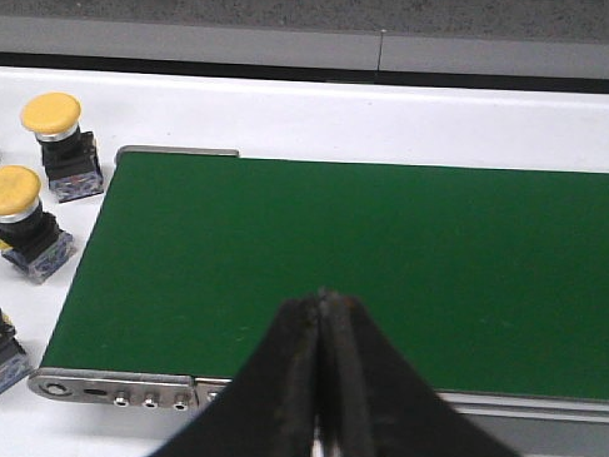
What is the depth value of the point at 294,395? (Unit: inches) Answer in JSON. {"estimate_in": 3.2}
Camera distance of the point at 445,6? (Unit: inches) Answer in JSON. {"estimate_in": 18.6}
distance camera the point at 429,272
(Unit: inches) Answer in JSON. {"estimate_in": 13.3}
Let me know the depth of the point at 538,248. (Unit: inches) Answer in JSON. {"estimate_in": 13.6}
